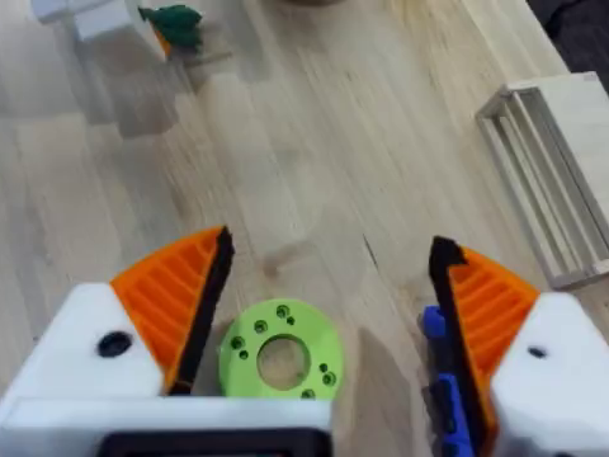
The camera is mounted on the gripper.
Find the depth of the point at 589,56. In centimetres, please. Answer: 179.3 centimetres
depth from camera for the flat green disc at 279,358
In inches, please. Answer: 13.4 inches
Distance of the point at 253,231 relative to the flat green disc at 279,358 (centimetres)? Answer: 10.1 centimetres
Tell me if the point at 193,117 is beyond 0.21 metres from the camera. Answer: yes
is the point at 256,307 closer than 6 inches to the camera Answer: no
